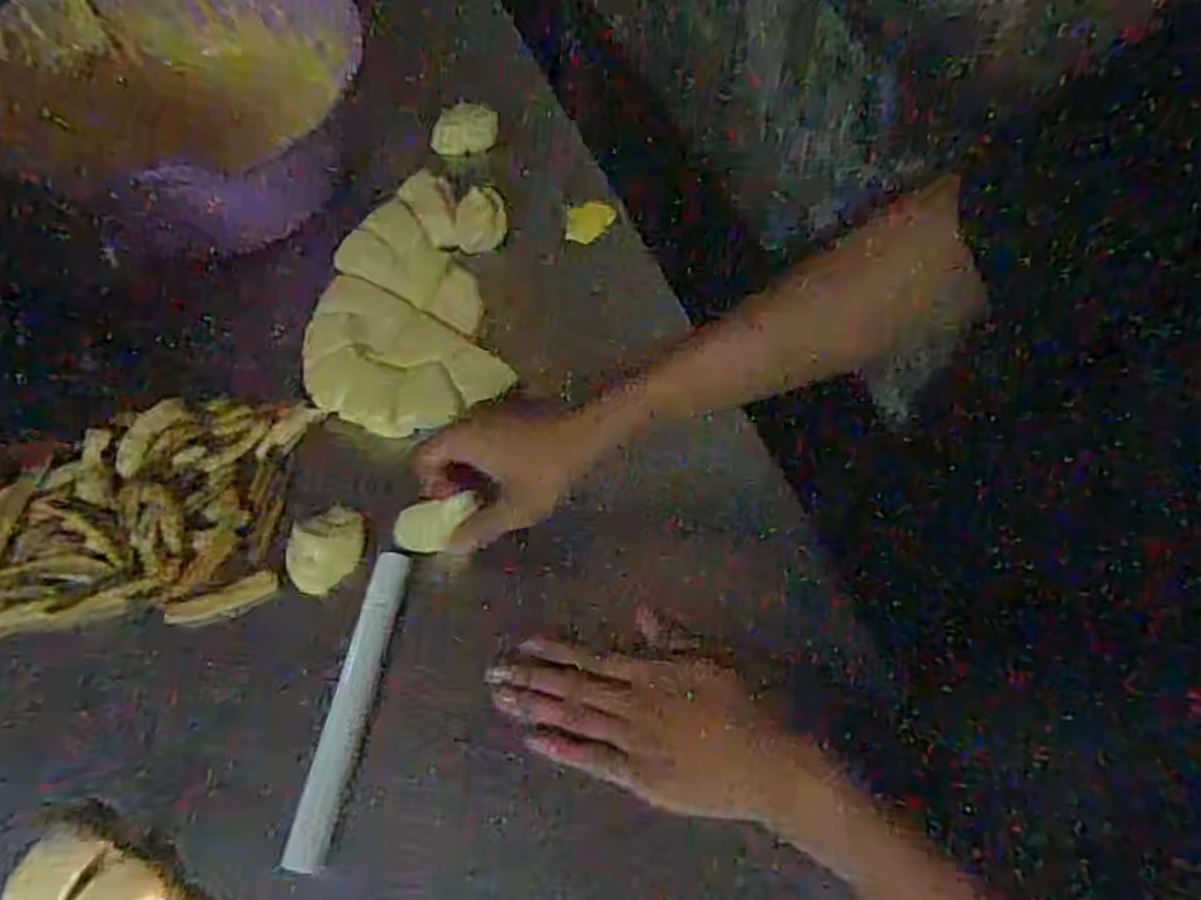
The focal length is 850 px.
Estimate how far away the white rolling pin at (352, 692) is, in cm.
51.7
